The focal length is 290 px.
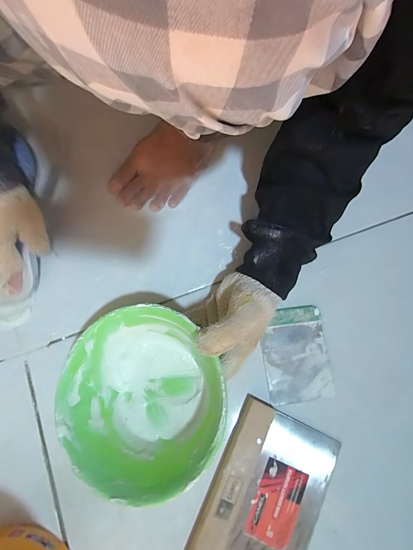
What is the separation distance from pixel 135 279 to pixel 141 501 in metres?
0.229

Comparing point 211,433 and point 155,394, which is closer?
point 211,433

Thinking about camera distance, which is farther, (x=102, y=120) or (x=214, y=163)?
(x=102, y=120)

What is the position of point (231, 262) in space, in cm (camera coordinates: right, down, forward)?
(3.3, -1.7, 37.6)

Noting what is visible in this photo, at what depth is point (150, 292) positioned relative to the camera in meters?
0.365

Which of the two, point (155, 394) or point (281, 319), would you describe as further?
point (281, 319)

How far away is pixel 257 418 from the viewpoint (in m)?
0.321

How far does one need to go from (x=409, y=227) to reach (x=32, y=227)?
56.4cm

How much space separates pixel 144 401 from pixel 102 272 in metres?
0.168

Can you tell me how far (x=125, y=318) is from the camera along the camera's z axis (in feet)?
0.965

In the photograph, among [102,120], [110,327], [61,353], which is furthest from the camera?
[102,120]

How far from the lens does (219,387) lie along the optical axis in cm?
25.1

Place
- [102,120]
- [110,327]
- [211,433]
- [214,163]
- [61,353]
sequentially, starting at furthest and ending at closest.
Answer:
[102,120] → [214,163] → [61,353] → [110,327] → [211,433]

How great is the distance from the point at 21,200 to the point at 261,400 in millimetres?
336

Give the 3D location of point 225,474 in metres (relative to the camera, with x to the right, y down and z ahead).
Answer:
(0.020, 0.210, 0.302)

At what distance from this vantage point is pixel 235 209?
391mm

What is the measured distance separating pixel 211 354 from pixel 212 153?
11.24 inches

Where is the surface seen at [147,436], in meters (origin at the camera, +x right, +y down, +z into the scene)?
(-0.064, 0.174, 0.308)

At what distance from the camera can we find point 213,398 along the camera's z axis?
0.870ft

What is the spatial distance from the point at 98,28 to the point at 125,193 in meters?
0.310

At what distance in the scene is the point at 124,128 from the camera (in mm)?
481

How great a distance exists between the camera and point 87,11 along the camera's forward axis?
0.076 metres

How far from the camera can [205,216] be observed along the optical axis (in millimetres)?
385
